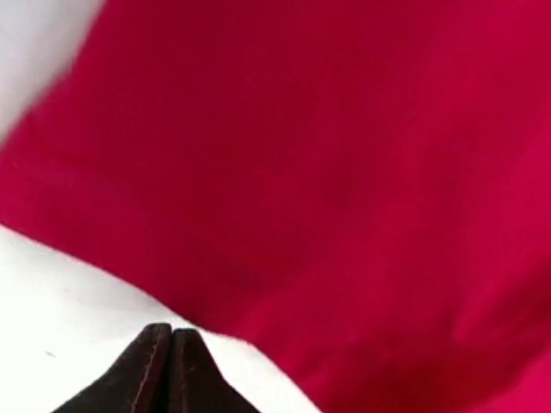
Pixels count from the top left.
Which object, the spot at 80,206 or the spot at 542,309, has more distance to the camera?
the spot at 542,309
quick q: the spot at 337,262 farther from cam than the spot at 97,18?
yes
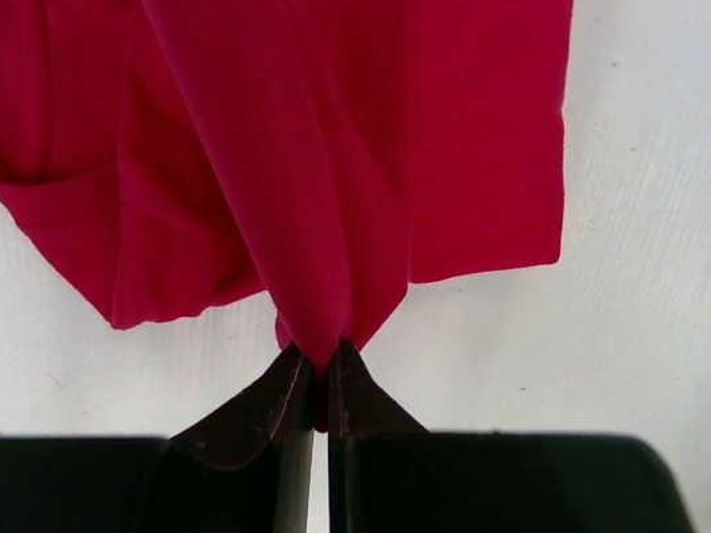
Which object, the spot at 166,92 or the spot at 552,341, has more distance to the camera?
the spot at 552,341
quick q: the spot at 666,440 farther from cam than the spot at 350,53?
yes
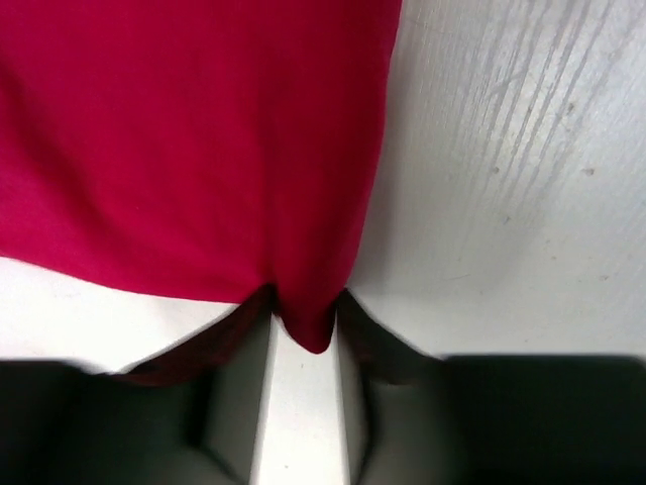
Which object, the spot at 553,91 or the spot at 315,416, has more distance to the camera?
the spot at 315,416
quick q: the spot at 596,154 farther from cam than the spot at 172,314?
no
